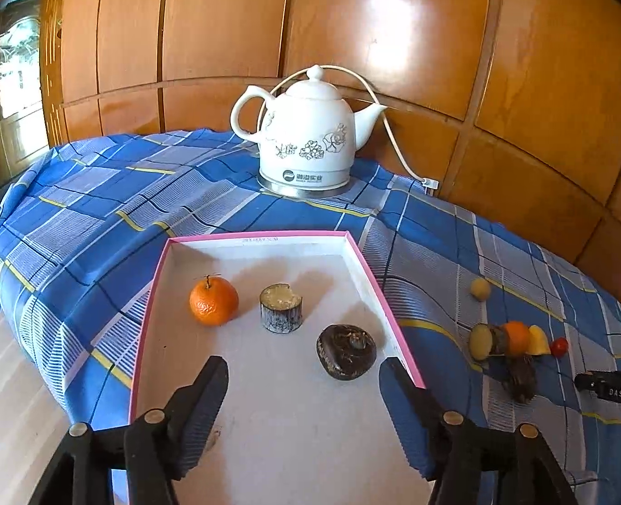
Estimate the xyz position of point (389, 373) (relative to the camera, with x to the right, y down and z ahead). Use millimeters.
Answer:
(31, 46, 97)

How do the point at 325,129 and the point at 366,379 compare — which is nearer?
the point at 366,379

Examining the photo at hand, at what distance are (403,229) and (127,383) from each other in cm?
36.4

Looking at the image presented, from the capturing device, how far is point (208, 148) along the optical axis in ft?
1.88

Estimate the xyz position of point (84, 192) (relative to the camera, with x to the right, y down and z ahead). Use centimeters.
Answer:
(-43.0, -13.2, 40.2)

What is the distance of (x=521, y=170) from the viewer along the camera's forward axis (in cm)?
42.5

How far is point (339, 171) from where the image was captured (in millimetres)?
408

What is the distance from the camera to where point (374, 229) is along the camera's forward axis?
0.34 meters

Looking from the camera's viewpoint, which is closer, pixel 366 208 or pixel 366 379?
pixel 366 379

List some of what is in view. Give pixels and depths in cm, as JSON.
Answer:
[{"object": "white ceramic kettle", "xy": [305, 136], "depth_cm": 36.3}, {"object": "dark round fruit", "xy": [346, 351], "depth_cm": 18.5}]

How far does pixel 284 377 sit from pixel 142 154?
61.1cm

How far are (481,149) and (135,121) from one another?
3.131 ft

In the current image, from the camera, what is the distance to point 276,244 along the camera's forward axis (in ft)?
0.94

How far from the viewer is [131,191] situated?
0.40 meters

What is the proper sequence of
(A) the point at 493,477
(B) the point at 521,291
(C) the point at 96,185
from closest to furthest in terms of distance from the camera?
(A) the point at 493,477 → (B) the point at 521,291 → (C) the point at 96,185

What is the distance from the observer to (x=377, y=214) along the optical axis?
0.39 metres

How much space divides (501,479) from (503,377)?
21.7cm

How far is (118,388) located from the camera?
6.13 inches
